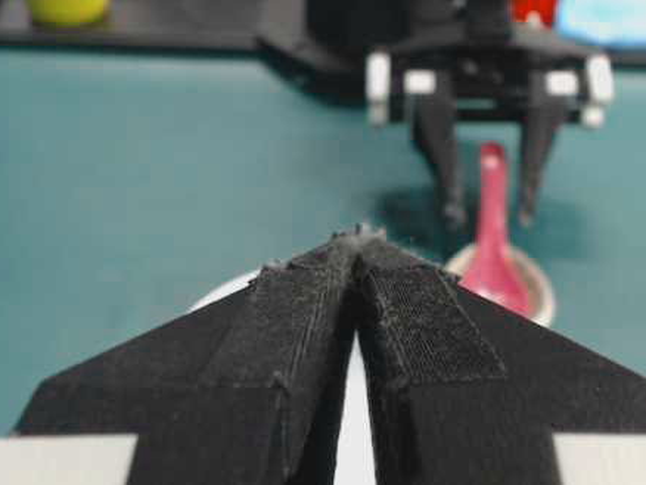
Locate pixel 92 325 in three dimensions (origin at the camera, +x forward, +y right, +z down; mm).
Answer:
(466, -114, 41)

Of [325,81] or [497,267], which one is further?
[325,81]

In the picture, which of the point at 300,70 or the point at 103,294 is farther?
the point at 300,70

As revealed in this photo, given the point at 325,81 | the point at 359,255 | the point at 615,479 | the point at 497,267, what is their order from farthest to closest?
the point at 325,81, the point at 497,267, the point at 359,255, the point at 615,479

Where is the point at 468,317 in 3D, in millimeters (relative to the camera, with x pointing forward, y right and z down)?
(83, 13, 7)

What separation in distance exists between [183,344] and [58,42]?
666 mm

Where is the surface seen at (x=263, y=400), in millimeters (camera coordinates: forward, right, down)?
(66, -4, 11)

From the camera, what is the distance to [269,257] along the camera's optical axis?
0.507 meters

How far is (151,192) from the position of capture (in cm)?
55.8

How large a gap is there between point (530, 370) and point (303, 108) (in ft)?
1.897

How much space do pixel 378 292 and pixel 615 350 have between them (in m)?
0.386

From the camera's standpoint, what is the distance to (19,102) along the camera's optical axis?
2.096 ft

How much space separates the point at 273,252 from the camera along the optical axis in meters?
0.511

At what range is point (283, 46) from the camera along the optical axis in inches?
26.47

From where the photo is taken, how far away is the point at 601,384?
0.068 meters

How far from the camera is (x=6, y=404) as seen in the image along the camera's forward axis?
1.395ft

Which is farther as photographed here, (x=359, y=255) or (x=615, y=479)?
(x=359, y=255)

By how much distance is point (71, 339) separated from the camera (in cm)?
45.8

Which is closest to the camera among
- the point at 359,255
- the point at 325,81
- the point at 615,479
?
the point at 615,479

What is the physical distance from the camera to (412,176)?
57.3 centimetres

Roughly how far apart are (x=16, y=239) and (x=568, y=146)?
344 mm

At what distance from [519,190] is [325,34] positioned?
238 mm
